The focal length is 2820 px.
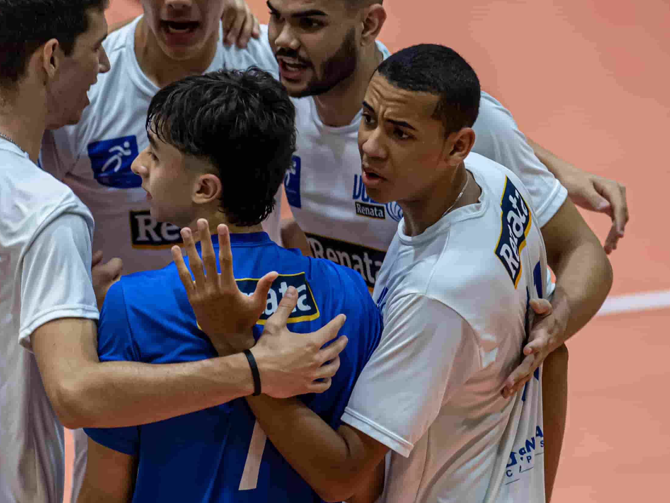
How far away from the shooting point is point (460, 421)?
20.3ft

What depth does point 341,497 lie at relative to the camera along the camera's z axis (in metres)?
5.71

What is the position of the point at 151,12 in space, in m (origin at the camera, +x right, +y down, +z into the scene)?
(-0.49, -0.63, 7.44)

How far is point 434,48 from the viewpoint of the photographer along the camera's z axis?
20.4 feet

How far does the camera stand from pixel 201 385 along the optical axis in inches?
211

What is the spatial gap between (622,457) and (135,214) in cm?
358

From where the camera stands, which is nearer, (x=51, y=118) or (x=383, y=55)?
(x=51, y=118)

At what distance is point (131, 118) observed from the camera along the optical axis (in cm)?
775

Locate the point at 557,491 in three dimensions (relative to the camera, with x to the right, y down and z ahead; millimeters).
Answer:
(832, 893, 10566)

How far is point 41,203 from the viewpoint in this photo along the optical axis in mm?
5871

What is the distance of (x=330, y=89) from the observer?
24.0 feet

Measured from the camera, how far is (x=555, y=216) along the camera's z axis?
7308mm

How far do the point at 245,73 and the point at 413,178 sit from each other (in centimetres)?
52

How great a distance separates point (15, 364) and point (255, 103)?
33.1 inches

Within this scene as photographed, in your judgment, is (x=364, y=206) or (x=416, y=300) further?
(x=364, y=206)

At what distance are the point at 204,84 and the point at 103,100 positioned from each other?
216 centimetres

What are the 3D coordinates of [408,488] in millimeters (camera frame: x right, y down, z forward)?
(160, 518, 6179)

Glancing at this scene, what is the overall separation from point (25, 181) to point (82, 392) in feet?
2.37

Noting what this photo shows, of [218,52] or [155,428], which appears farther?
[218,52]

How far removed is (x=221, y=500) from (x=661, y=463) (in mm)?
5474

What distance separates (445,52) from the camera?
616 cm
